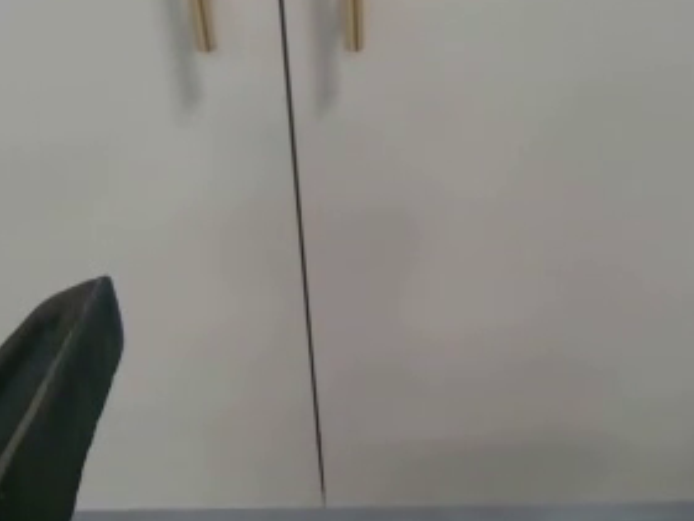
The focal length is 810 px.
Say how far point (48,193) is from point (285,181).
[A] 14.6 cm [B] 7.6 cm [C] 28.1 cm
[A] 14.6 cm

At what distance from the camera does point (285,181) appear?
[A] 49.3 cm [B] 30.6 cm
[A] 49.3 cm

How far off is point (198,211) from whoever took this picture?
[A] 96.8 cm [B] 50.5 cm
[B] 50.5 cm

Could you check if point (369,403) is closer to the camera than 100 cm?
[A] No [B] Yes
[B] Yes

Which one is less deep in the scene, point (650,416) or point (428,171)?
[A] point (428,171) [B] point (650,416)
[A] point (428,171)

